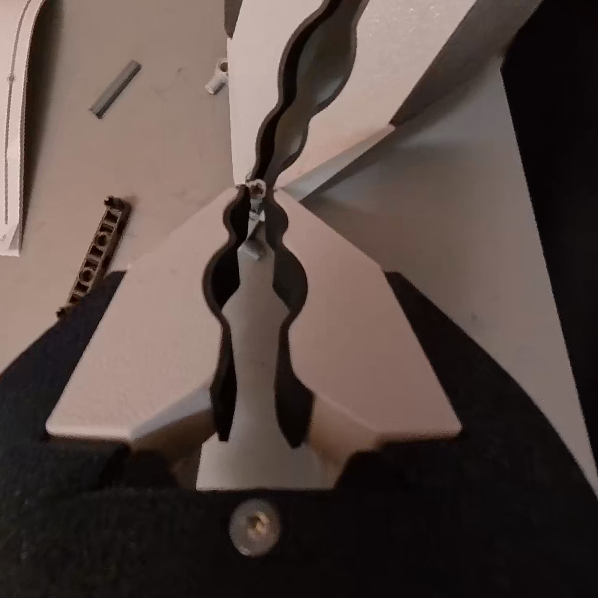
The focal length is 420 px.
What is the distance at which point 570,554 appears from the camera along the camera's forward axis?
6.0 centimetres

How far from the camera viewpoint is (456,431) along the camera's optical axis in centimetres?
7.1

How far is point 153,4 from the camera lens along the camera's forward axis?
175 millimetres

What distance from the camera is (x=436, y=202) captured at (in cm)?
18.7

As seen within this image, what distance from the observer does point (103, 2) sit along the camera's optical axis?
0.173 m

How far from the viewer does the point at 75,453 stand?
62mm

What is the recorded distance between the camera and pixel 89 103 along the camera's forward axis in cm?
17.4

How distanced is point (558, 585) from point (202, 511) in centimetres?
4.1

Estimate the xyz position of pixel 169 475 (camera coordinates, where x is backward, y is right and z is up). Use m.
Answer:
(-0.061, -0.019, -0.024)

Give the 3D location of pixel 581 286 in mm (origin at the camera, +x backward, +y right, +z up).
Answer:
(-186, 113, 8)

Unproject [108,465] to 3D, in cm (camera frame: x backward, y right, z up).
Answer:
(-6.2, -2.8, -2.3)

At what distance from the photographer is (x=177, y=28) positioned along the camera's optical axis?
0.176m

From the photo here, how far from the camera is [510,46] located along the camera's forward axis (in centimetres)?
20.1
